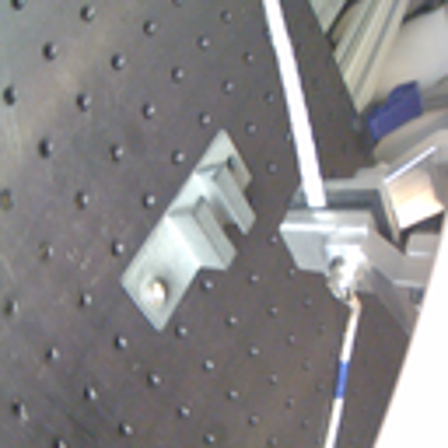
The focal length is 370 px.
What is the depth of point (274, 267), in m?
0.240
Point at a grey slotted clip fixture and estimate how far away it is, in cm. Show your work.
Position in the image: (194, 246)
Opposite edges: (167, 214), (234, 259)
Span in pixels = √((234 − 167)² + (259 − 214)²) = 81 px
Physical span ≈ 3.8 cm
Depth = focal length × physical span / span in pixels = 370 × 3.8 / 81 = 17.4 cm
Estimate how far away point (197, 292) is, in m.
0.204
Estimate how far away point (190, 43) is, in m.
0.201
